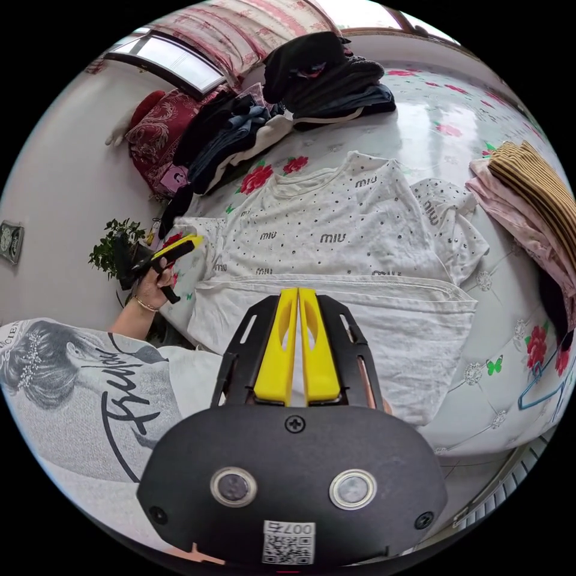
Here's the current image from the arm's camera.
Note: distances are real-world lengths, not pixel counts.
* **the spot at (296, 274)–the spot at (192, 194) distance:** 1064 mm
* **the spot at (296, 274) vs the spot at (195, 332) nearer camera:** the spot at (296, 274)
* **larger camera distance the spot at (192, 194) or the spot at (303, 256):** the spot at (192, 194)
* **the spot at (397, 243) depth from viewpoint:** 263 mm
